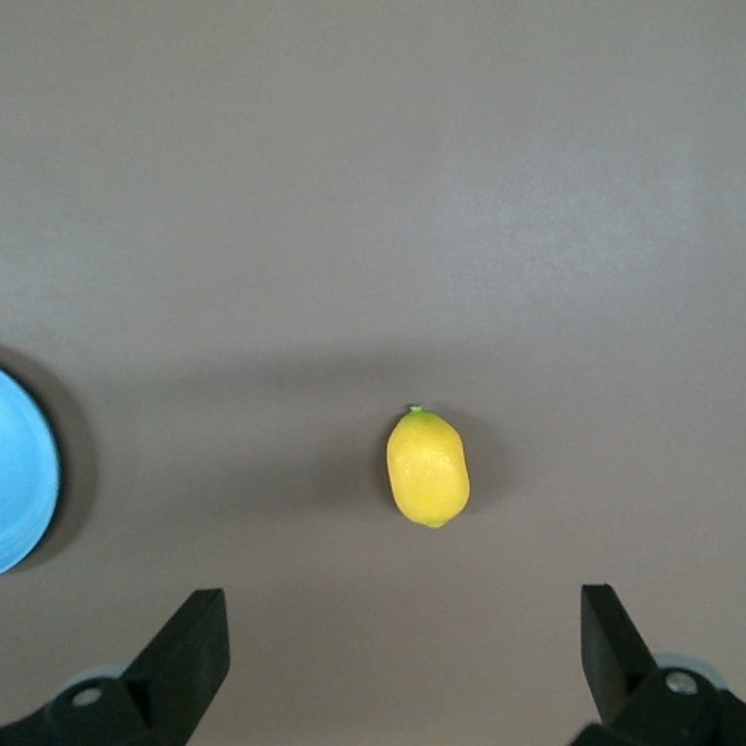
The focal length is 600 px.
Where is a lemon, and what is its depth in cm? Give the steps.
Position in the image: (426, 457)
Edges: (415, 405), (438, 526)
Span in the image = sqrt((438 - 415)^2 + (526 - 405)^2) = 123 px
Physical span: about 9.3 cm
Depth = focal length * physical span / span in the image = 600 * 9.3 / 123 = 45.4 cm
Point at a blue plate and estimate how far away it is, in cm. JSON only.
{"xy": [0, 451], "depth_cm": 48.3}
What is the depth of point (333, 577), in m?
0.505
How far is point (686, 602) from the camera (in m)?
0.503
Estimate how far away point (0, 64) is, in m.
0.451
